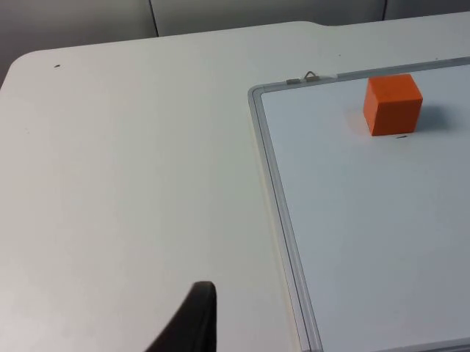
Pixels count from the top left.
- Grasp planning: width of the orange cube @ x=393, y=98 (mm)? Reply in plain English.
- roughly 67 mm
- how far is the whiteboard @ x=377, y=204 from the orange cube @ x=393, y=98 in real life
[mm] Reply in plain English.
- That's roughly 122 mm.
